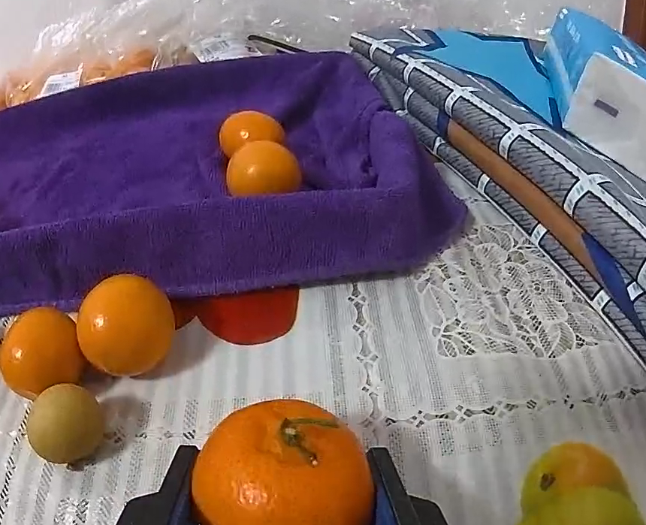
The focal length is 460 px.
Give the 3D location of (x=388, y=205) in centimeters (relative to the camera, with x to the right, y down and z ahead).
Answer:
(2.3, -2.1, 16.3)

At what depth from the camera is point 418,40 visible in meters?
0.29

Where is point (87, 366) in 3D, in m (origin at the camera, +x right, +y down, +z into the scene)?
(-0.085, 0.035, 0.148)

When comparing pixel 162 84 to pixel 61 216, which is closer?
pixel 61 216

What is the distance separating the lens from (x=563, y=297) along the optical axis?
17.1cm

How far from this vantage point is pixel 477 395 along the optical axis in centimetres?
13.8

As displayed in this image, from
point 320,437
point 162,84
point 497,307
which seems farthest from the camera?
point 162,84

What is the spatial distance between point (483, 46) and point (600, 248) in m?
0.22

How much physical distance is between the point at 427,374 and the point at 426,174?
89mm

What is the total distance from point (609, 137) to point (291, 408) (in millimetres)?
238

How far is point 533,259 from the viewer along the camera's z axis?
7.40 inches

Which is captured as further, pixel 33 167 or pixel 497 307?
pixel 33 167

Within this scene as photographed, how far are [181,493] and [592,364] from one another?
144 millimetres

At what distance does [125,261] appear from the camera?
6.34 inches

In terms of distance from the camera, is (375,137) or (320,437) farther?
(375,137)

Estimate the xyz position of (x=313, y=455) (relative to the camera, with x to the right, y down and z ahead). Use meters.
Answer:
(-0.002, 0.041, 0.093)

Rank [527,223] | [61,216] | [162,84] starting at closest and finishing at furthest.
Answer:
[527,223] → [61,216] → [162,84]

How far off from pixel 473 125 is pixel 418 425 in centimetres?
14.7

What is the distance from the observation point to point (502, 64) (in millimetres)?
295

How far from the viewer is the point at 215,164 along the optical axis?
23.6 cm

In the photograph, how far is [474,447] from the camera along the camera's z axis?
0.408 ft

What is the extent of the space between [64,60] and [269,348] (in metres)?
0.40

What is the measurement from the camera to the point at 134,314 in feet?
0.44
